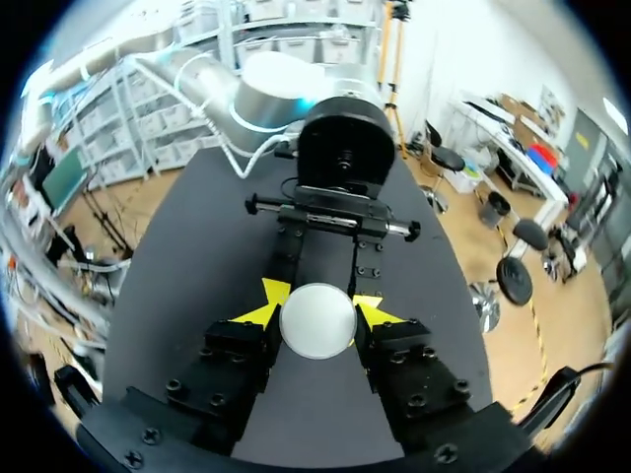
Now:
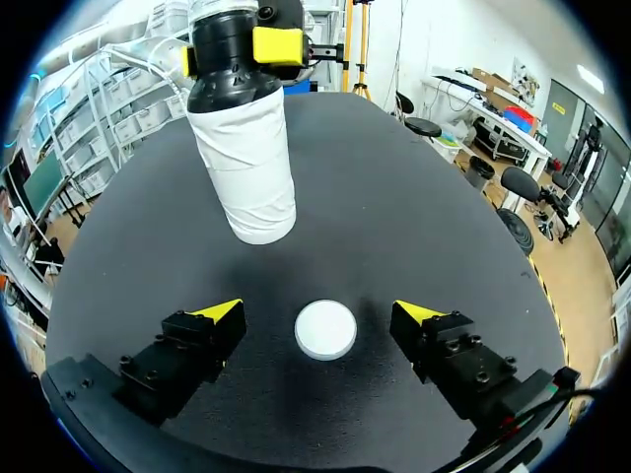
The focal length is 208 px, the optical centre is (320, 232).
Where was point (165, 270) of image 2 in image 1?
hidden
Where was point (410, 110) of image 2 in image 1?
[438, 144]
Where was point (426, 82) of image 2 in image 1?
[456, 108]
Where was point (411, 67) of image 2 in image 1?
[442, 89]
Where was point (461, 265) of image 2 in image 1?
hidden
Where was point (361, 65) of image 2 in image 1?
[393, 85]
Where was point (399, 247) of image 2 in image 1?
hidden
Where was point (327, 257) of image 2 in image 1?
[353, 363]
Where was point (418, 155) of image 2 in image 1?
[435, 259]
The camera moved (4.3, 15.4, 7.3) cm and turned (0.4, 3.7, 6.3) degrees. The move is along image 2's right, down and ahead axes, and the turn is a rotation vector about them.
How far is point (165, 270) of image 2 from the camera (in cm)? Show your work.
Same point in image 1: hidden, so can't triangulate
Depth: about 15.7 cm
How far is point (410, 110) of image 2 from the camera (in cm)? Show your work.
Same point in image 1: (438, 144)
Lens distortion: too large to triangulate
Depth: about 112.2 cm
